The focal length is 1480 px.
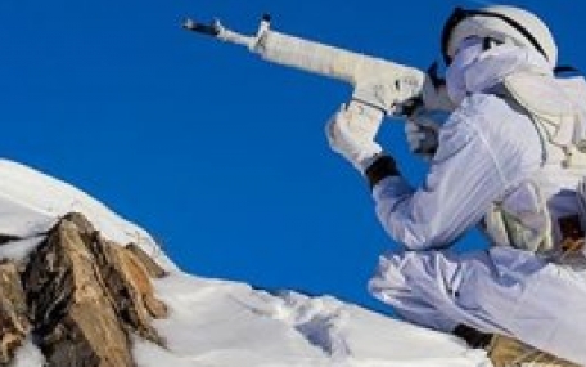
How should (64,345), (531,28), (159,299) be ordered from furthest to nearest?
(531,28)
(159,299)
(64,345)

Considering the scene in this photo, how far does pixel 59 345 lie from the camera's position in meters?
7.73

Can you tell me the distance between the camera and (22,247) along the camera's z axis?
8701 millimetres

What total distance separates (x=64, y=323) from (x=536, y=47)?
15.6ft

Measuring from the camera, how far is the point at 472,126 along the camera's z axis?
10135mm

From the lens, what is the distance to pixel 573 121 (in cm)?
1030

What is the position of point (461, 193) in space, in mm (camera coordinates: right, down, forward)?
(1146, 69, 10116)

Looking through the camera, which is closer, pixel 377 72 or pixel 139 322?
pixel 139 322

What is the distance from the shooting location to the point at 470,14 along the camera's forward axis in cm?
1128

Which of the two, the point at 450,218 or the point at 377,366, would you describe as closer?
the point at 377,366

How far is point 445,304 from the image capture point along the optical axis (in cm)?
1002

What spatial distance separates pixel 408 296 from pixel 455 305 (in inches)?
17.7

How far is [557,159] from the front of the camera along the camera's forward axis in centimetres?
1011

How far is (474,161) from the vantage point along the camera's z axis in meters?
10.1

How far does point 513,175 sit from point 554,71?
1504mm

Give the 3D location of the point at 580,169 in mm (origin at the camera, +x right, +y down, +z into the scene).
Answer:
(1954, -97, 10166)

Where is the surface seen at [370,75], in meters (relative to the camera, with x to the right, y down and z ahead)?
(0.62, -0.87, 11.92)

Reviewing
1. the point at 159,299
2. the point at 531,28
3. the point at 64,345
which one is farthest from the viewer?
the point at 531,28

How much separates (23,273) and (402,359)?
222 cm

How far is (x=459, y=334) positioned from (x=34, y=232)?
2.93 metres

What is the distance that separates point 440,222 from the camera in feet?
33.5

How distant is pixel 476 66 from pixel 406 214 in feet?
4.00
